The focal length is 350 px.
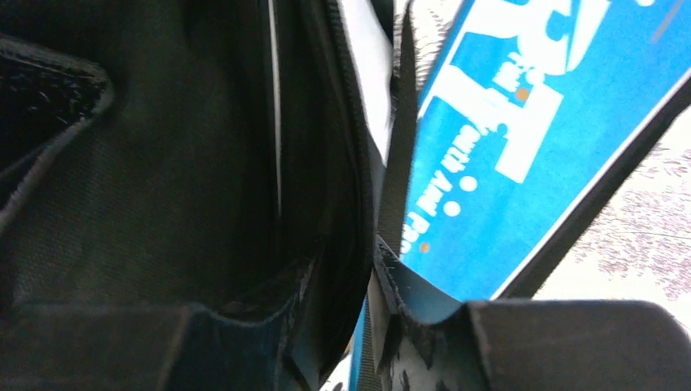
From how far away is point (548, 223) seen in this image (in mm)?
294

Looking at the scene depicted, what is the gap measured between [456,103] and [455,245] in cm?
11.7

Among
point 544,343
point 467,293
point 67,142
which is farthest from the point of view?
point 467,293

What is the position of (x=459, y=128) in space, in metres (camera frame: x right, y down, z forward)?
(0.091, -0.059, 0.290)

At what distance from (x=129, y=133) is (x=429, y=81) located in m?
0.230

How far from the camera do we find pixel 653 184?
30.9cm

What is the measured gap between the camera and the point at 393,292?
0.277ft

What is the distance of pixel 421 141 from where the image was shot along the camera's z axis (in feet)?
0.943

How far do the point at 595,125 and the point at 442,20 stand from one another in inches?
6.20

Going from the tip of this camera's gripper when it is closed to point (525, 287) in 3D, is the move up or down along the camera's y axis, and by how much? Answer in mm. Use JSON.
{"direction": "down", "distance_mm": 56}

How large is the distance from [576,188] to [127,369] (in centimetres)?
34.0

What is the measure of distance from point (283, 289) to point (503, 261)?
0.252 m

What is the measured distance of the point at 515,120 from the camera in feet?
0.960

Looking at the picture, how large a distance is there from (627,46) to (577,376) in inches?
14.83

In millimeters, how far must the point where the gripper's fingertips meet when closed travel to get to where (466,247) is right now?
172

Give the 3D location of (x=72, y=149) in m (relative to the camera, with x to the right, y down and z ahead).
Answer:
(-0.089, -0.016, 0.113)

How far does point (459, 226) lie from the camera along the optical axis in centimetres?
28.9

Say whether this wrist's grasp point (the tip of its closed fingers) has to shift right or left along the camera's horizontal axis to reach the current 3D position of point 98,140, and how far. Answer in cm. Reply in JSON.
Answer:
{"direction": "left", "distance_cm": 8.6}

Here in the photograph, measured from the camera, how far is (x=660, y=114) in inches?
11.90

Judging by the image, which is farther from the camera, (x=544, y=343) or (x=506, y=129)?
(x=506, y=129)

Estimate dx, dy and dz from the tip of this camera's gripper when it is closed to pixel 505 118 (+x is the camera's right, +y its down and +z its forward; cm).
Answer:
(13.2, -8.6, 14.3)

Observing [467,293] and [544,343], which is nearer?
[544,343]

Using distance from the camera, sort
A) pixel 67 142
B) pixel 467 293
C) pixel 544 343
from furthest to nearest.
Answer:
pixel 467 293, pixel 67 142, pixel 544 343

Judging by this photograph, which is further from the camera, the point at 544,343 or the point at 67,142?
the point at 67,142

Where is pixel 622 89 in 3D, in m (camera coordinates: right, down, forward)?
(0.235, -0.095, 0.298)

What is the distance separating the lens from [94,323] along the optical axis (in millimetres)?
33

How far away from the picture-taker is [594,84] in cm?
29.7
